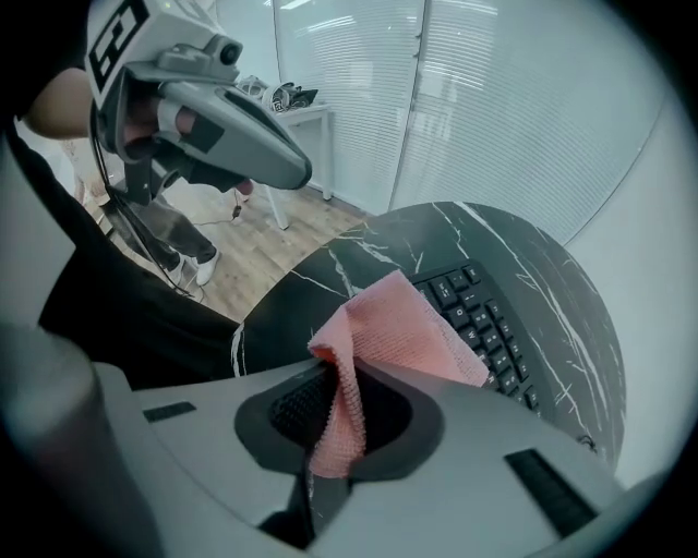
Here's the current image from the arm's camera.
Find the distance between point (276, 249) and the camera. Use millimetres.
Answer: That's 1123 millimetres.
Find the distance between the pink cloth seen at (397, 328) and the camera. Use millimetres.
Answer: That's 117 millimetres.
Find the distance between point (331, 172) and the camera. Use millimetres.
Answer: That's 1243 millimetres.
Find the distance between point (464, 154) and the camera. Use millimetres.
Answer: That's 624 millimetres.
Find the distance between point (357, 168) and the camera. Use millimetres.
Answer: That's 1091 millimetres.
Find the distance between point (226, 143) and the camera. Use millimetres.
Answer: That's 61 millimetres.
